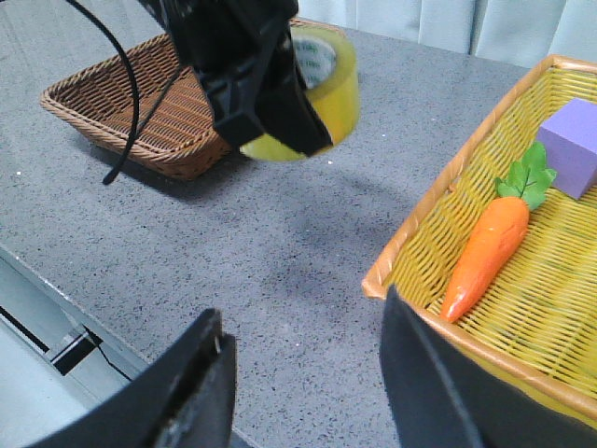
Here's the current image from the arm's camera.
The brown basket at (145, 106) sits sixty-two centimetres from the camera.
Comparing the roll at (312, 89) and the purple block at (569, 144), the more distant object is the purple block.
Measured in 3D, the distance from the roll at (312, 89) to the purple block at (569, 144) is twenty-five centimetres.
The carrot at (485, 246) sits thirty-seven centimetres from the camera.
Of the point at (94, 156) and the point at (481, 295), the lower depth value goes to the point at (481, 295).
Out of the point at (392, 365) and the point at (512, 139), closest to the camera is the point at (392, 365).
